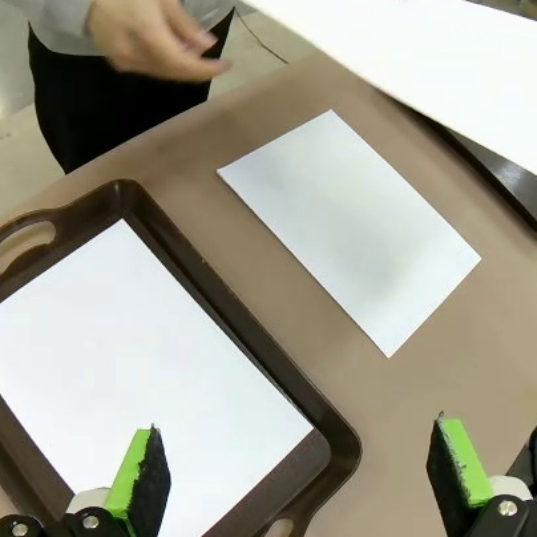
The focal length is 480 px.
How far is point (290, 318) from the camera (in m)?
0.51
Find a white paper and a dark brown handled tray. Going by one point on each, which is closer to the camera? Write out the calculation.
White paper: pixel (382, 250), depth ≈ 57.4 cm
Dark brown handled tray: pixel (302, 483), depth ≈ 43.9 cm
Depths: 43.9 < 57.4
Closer: dark brown handled tray
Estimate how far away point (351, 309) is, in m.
0.53
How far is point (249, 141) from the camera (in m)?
0.59
